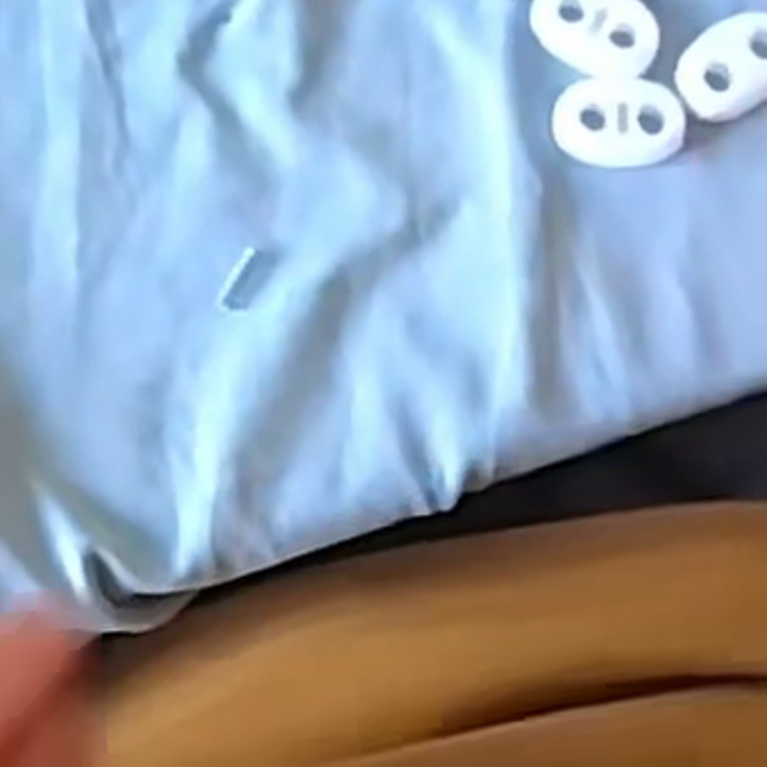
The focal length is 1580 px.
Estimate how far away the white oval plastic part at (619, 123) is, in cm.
27.4
